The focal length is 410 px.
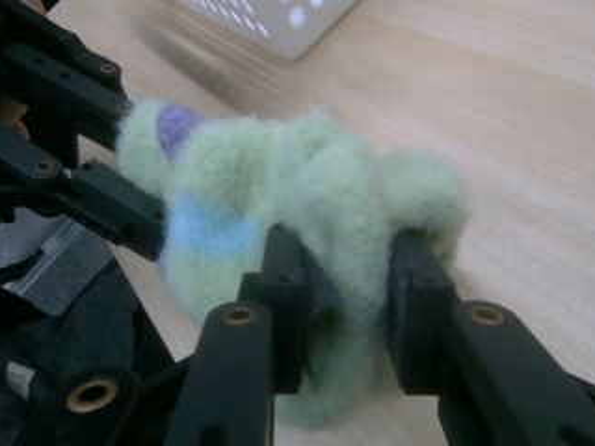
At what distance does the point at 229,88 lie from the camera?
245 millimetres

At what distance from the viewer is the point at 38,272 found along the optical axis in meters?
1.335

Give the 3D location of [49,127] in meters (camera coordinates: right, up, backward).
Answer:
(-0.106, 0.041, -0.172)

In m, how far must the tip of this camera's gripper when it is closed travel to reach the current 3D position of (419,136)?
0.085

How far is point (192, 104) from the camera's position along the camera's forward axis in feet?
0.833

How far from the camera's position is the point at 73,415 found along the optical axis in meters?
0.052

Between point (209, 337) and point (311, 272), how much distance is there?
0.097 ft

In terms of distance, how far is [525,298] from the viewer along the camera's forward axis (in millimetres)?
127

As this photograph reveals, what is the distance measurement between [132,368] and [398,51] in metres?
0.260

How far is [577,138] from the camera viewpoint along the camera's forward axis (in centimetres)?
14.2

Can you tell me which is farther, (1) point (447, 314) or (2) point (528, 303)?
(2) point (528, 303)

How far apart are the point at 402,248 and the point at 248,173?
4.1 centimetres

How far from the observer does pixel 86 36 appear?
0.378 metres

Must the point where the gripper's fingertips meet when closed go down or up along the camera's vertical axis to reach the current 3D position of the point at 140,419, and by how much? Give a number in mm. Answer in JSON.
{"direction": "down", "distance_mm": 21}

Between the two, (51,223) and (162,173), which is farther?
(51,223)

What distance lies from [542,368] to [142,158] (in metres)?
0.108

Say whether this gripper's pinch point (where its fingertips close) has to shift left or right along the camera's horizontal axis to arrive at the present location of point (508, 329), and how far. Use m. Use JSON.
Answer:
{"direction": "right", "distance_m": 0.024}

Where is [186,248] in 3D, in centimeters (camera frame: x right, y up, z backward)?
(-2.8, -0.6, -10.4)

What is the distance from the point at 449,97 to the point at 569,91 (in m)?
0.044

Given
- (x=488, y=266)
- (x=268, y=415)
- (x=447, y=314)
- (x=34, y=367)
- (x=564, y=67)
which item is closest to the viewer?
(x=268, y=415)

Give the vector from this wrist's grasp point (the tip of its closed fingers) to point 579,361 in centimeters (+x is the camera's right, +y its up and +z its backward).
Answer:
(7.1, -3.3, -0.1)

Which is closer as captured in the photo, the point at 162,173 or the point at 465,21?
the point at 162,173

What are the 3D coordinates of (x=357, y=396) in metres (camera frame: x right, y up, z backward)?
(0.013, -0.038, -0.088)

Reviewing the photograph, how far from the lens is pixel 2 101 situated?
0.519 feet

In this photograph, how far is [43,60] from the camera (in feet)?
0.481

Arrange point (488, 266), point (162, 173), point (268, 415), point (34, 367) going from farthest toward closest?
1. point (34, 367)
2. point (488, 266)
3. point (162, 173)
4. point (268, 415)

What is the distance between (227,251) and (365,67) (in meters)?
0.144
